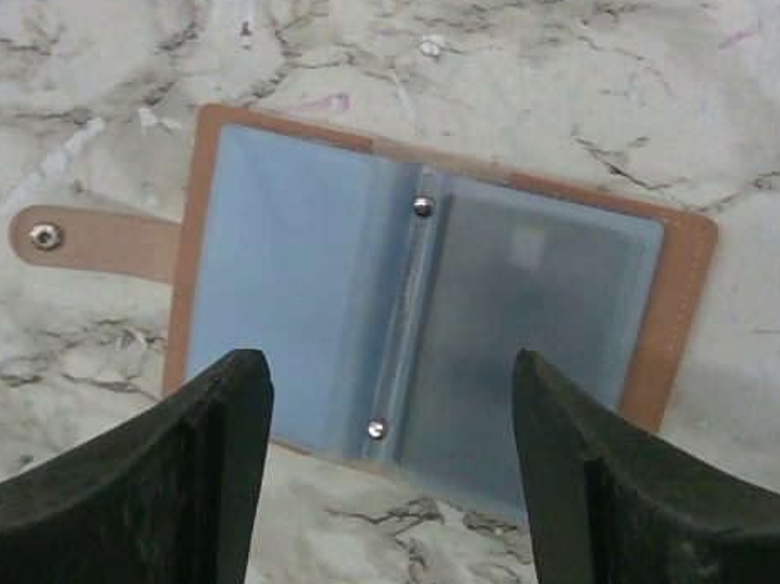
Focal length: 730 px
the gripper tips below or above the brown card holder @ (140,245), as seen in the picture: below
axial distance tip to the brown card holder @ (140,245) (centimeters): 8.8
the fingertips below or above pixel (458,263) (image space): below
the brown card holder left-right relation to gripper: left
